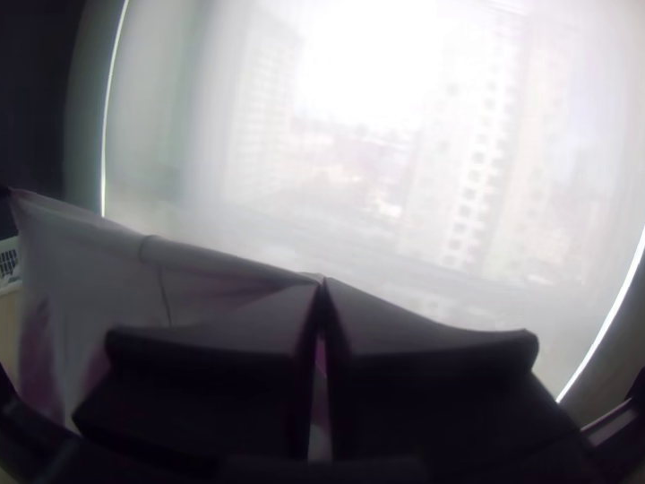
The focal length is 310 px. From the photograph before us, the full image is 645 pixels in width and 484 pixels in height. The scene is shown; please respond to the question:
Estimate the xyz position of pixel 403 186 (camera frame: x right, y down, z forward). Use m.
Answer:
(0.195, -0.130, 0.715)

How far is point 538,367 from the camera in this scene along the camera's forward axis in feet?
2.200

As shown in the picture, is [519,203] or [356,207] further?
[356,207]

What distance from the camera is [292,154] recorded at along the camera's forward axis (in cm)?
78.0

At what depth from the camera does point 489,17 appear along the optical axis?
1.641 ft

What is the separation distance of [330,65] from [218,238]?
2.010 ft

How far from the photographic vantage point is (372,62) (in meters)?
0.641

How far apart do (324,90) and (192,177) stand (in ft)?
1.657

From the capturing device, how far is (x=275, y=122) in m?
0.767

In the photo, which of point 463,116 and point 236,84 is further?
point 236,84

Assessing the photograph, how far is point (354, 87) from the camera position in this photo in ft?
2.216

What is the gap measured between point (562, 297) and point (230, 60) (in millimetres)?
1135

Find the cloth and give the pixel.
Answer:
(225, 270)

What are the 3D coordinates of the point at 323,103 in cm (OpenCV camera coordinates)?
(0.3, -34.3, 71.2)

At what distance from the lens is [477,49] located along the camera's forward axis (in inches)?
21.37

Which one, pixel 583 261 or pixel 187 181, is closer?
pixel 583 261

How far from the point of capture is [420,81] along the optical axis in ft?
2.031

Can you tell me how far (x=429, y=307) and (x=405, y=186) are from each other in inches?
12.84
